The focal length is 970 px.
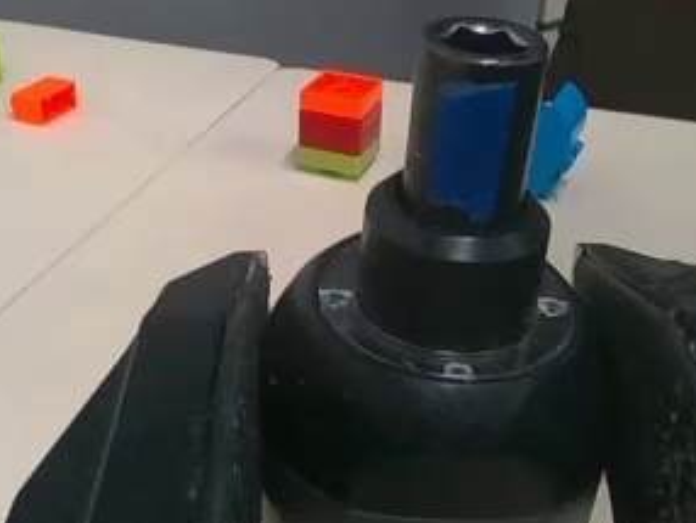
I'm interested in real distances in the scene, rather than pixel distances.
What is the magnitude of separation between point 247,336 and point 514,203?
0.025 meters

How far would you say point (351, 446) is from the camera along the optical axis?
0.082 meters

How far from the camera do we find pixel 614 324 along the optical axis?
0.289ft

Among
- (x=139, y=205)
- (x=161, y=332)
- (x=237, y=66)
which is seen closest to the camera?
(x=161, y=332)

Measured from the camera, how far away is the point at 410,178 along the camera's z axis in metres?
0.081

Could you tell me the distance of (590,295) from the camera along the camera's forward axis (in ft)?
0.306

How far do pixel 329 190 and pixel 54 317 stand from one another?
149 mm

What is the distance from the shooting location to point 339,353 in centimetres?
8.5

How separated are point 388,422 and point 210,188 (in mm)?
380

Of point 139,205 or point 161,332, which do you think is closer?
point 161,332

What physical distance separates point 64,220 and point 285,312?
0.349m

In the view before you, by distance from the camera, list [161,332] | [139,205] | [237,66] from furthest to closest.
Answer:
[237,66], [139,205], [161,332]

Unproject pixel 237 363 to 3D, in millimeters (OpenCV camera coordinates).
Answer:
(-9, 8, 78)

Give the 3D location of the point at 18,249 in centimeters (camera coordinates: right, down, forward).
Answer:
(-13.6, -0.5, 39.6)

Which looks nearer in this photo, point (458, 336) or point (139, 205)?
point (458, 336)

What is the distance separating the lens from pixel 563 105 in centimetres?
43.3

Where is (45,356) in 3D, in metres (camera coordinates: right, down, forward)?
(-0.105, 0.033, 0.335)

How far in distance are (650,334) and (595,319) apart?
1.0cm

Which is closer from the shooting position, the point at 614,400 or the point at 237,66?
the point at 614,400

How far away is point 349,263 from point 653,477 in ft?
0.107

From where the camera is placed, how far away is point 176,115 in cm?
52.2

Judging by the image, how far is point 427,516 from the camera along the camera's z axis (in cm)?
8.3

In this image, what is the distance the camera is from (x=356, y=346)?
84 millimetres
